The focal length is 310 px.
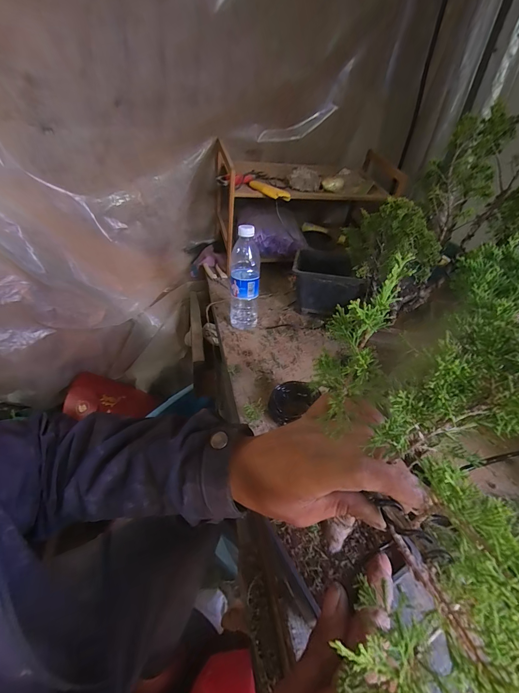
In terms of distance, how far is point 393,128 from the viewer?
3.848 feet

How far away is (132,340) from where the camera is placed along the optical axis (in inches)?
36.54

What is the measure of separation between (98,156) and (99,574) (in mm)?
812

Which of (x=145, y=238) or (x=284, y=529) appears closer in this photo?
(x=284, y=529)

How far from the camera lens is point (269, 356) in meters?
0.630

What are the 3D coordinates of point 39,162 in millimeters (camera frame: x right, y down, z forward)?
(-490, -409, 698)

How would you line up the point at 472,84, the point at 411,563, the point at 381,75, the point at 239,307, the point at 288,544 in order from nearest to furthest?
the point at 411,563 < the point at 288,544 < the point at 239,307 < the point at 472,84 < the point at 381,75

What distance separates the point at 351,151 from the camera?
107.9 centimetres

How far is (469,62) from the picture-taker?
0.867 m

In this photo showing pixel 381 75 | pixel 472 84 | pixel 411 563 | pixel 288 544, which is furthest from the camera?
pixel 381 75

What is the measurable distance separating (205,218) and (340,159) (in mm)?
503

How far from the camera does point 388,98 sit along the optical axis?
1090 mm

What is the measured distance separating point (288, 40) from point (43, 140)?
26.85 inches

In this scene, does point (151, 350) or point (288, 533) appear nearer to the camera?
point (288, 533)

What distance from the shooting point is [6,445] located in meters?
0.274

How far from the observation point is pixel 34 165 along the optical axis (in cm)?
69.8

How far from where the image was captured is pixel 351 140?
3.426ft

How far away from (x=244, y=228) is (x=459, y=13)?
937 mm

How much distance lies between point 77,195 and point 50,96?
0.195 metres

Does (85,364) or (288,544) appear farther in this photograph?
(85,364)

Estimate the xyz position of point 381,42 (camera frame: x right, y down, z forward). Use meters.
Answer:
(0.358, -0.894, 0.923)

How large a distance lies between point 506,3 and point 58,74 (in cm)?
106.1

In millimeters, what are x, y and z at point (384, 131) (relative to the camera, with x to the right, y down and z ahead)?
(477, -819, 1196)
